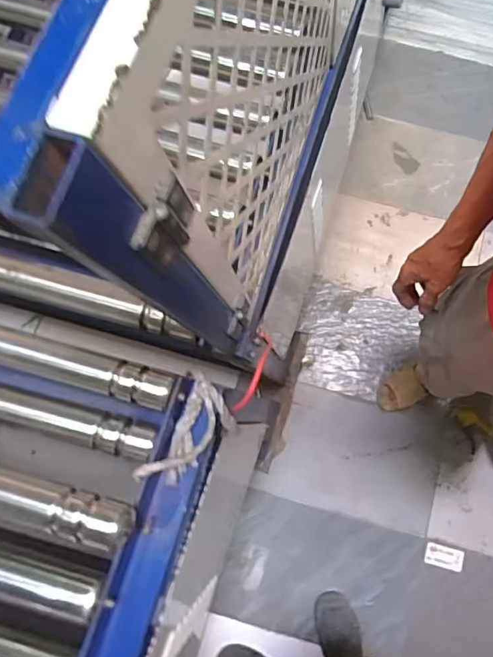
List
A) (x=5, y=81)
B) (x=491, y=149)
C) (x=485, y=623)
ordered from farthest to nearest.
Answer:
(x=485, y=623)
(x=5, y=81)
(x=491, y=149)

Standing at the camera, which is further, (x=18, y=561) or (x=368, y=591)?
(x=368, y=591)

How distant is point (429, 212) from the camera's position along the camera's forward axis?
141.1cm

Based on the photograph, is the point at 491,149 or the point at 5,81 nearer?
the point at 491,149

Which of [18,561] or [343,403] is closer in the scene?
[18,561]

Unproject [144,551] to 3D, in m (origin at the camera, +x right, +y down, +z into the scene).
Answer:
(-0.106, 0.265, 0.670)

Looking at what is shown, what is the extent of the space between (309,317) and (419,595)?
2.514 ft

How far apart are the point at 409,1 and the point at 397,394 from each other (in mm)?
1349

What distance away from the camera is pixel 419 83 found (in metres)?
1.467

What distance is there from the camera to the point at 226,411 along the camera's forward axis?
2.254ft

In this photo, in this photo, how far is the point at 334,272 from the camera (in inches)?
55.72

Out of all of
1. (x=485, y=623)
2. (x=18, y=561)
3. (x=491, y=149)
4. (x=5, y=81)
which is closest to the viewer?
(x=491, y=149)

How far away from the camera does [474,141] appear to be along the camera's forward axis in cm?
139.6

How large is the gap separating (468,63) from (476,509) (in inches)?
55.05

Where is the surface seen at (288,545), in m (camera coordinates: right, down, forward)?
(0.139, 0.548, 1.333)

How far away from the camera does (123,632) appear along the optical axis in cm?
65.7

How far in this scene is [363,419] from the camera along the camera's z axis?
1334mm

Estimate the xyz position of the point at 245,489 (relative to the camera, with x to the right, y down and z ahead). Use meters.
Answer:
(0.031, 0.410, 1.362)

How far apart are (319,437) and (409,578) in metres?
0.415

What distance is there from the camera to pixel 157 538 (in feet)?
2.206

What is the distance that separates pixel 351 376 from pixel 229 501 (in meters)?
0.451

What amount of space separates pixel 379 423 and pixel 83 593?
2.888ft

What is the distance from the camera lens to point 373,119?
4.880ft
